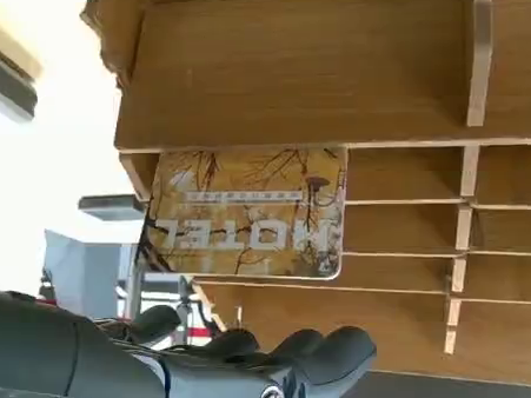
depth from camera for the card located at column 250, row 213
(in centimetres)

Approximately 13.2 centimetres.

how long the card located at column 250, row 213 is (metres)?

Best guess, 0.052 metres.

